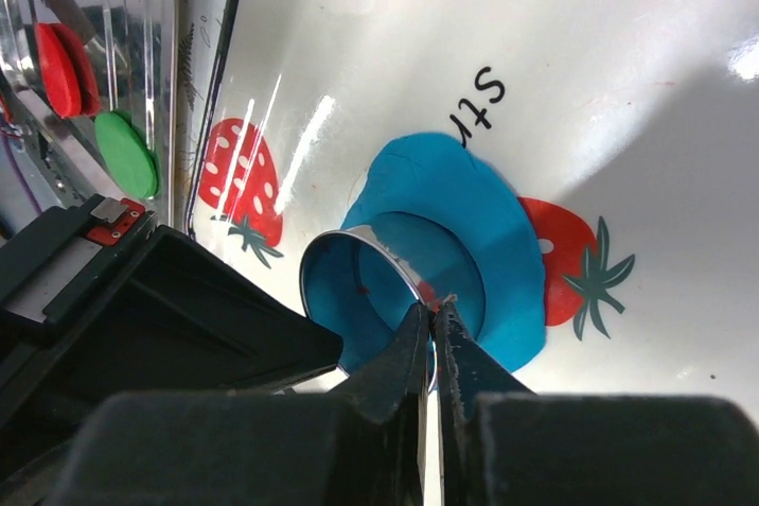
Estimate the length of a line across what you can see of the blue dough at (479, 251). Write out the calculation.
Real size ~ 8.5 cm
Edge pixels: (374, 160), (543, 307)
Size in the image = sqrt((543 - 374)**2 + (307 - 160)**2) = 224 px
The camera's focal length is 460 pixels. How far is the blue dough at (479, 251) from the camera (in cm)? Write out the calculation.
Depth = focal length * real size / size in the image = 460 * 8.5 / 224 = 17.5 cm
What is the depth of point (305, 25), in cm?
17.6
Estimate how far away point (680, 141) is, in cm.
11.5
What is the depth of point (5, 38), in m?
0.384
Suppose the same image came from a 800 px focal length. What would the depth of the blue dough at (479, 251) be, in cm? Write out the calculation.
Depth = focal length * real size / size in the image = 800 * 8.5 / 224 = 30.4 cm
